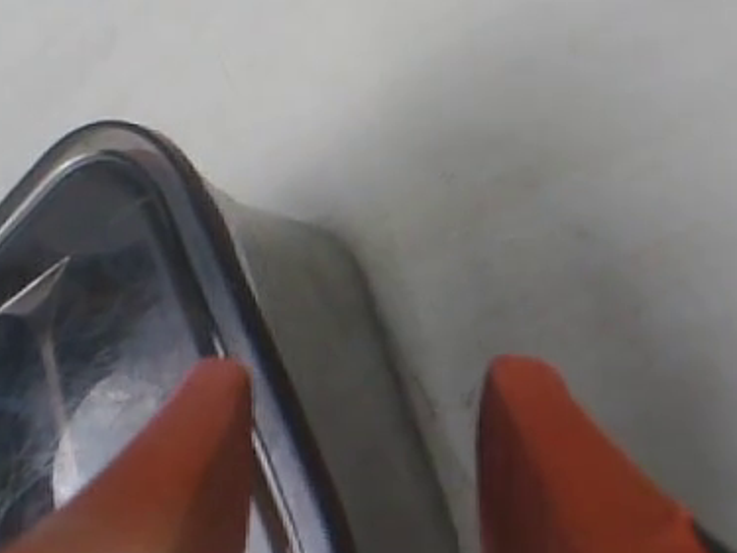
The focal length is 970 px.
From the camera's viewpoint, the farther of point (x=230, y=26) and point (x=10, y=459) is point (x=230, y=26).
The distance from the camera to point (x=285, y=46) is 0.30 m.
Relative to the camera, point (x=643, y=2) sits at a depth of 0.23 m.
The real-world distance between point (x=594, y=227) and point (x=360, y=368) is approximately 0.07 m.
Measured in 3D, the distance from point (x=230, y=26) to point (x=631, y=345) is 0.17 m.
distance from point (x=285, y=46) to point (x=10, y=459) is roughly 0.15 m
Point (x=631, y=345) is at a depth of 0.23 m.
